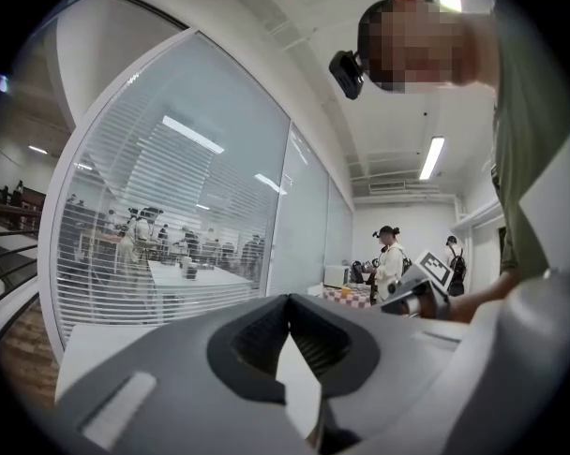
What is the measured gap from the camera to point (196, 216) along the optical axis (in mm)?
563

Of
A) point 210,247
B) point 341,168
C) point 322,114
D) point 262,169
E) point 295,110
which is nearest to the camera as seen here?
point 210,247

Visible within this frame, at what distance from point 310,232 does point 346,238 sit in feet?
6.408

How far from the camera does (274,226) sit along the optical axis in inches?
38.67

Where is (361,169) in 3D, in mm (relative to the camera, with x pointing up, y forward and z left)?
(1547, 3361, -2047)

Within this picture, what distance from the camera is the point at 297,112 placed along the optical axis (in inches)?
49.23

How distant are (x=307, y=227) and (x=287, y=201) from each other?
418mm

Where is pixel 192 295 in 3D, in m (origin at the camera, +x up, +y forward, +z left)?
(-0.308, 0.535, 0.416)

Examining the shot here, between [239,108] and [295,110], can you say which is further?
[295,110]

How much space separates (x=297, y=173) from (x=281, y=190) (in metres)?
0.337

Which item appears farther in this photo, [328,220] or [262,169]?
[328,220]

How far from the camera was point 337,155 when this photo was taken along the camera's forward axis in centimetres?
251.7

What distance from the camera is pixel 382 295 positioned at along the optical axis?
1.375 metres

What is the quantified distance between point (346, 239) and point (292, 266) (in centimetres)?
231.1

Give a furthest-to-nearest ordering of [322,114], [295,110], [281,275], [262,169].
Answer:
[322,114]
[295,110]
[281,275]
[262,169]

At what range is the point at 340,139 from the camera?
2.570 m

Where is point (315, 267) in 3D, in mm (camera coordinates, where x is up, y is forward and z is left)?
(-462, 1579, -352)

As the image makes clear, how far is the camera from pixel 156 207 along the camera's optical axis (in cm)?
42.3

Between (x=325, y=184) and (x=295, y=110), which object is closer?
(x=295, y=110)

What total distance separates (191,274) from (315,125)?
2.058 m

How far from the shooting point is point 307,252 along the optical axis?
1399 mm

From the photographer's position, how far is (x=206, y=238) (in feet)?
1.985

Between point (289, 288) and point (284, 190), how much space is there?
812 millimetres
